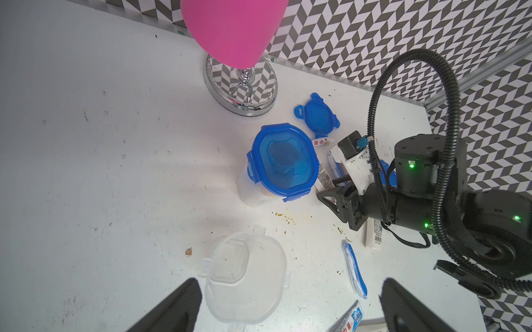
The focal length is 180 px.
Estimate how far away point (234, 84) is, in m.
0.36
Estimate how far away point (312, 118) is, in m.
0.44
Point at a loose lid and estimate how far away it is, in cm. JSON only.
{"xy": [317, 115], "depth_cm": 45.3}
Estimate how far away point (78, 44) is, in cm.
28.8
